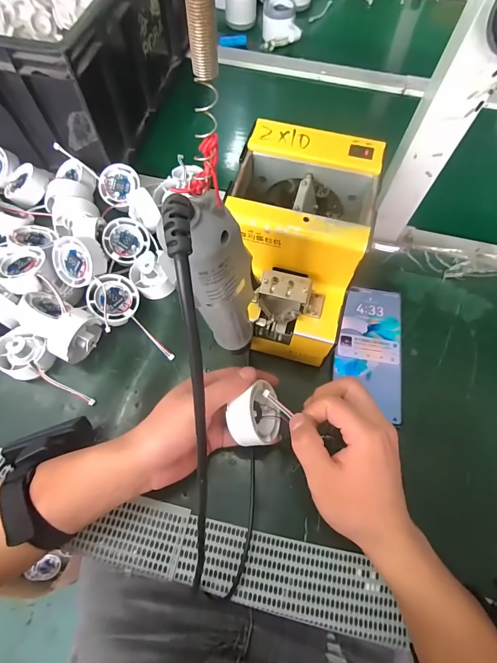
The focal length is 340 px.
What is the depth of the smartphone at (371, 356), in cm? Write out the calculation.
Edges: (396, 292), (395, 425)
Physical size across the line of sight ~ 14.9 cm
Size in the image = sqrt((396 - 395)**2 + (425 - 292)**2) = 133 px
Distance = focal length * physical size / size in the image = 340 * 14.9 / 133 = 38.1 cm
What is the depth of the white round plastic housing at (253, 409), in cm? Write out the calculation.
Edges: (257, 380), (257, 446)
Physical size across the line of sight ~ 5.8 cm
Size in the image = 446 - 380 = 66 px
Distance = focal length * physical size / size in the image = 340 * 5.8 / 66 = 29.9 cm
